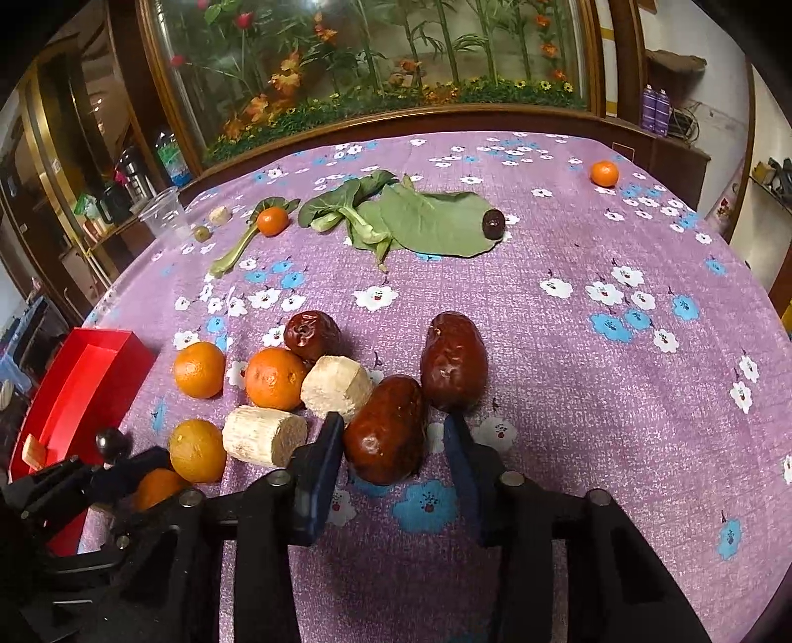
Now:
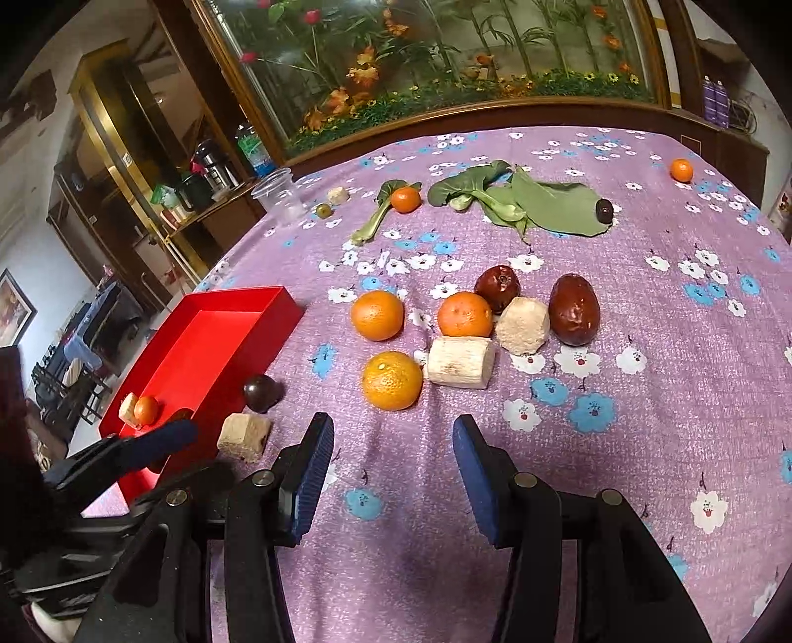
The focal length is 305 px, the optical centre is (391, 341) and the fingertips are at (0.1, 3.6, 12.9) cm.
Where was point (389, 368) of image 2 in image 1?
[183, 441]
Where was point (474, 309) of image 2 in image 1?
[275, 373]
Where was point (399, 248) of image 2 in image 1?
[248, 281]
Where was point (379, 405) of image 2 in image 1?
[184, 476]
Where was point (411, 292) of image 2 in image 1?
[239, 341]
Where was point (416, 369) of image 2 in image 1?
[215, 442]
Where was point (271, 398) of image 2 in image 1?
[119, 454]
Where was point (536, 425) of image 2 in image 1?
[349, 519]
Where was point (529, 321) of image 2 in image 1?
[329, 389]
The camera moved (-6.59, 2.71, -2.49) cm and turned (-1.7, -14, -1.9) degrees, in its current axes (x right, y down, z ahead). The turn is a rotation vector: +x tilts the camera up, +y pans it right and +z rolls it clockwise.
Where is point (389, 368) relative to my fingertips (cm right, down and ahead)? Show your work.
Same point in image 1: (183, 441)
Lens distortion: too large to triangulate
Estimated depth: about 15.9 cm
Right of the camera = (x - centre x) * depth / focal length = (389 - 391) * 15.9 / 305 = -0.1 cm
Down from the camera = (y - centre y) * depth / focal length = (368 - 341) * 15.9 / 305 = 1.4 cm
Offset = (right, down, depth) - fingertips = (-0.1, 1.4, 15.9) - (0.1, 3.6, 12.9) = (-0.2, -2.2, 3.0) cm
Between the fingers? no
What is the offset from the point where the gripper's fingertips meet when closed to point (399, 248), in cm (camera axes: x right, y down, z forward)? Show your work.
Same point in image 1: (248, 281)
Lens distortion: too large to triangulate
Estimated depth: about 27.6 cm
Right of the camera: about 0.8 cm
Down from the camera: about -8.8 cm
Offset = (right, down, depth) - fingertips = (0.8, -8.8, 27.6) - (0.1, 3.6, 12.9) = (0.7, -12.4, 14.7) cm
Between the fingers? no
